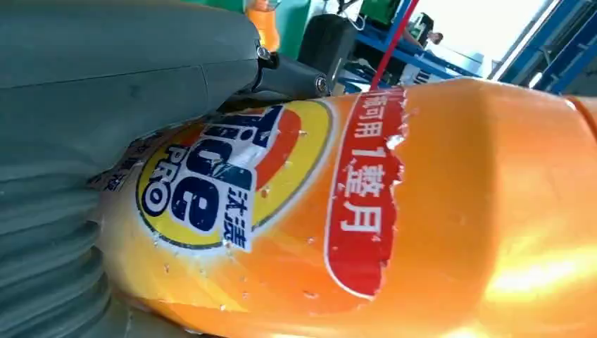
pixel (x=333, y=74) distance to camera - 35 inches
